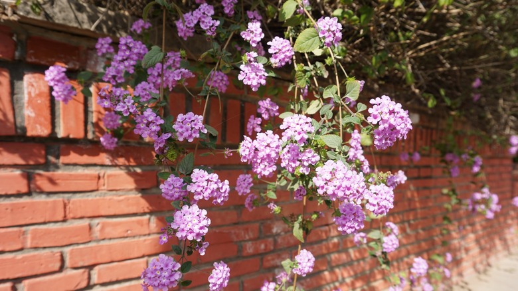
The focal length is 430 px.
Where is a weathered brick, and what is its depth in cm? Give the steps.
Location: (116, 206)
Endpoints: (68, 208), (168, 202)
Size in pixels = sqrt((168 - 68)**2 + (208 - 202)**2) = 100 px
Physical size ~ 21.5 cm
Depth = focal length * physical size / size in pixels = 430 * 21.5 / 100 = 92.5 cm
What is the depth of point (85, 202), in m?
0.895
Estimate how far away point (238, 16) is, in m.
0.958
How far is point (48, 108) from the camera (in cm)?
84.8
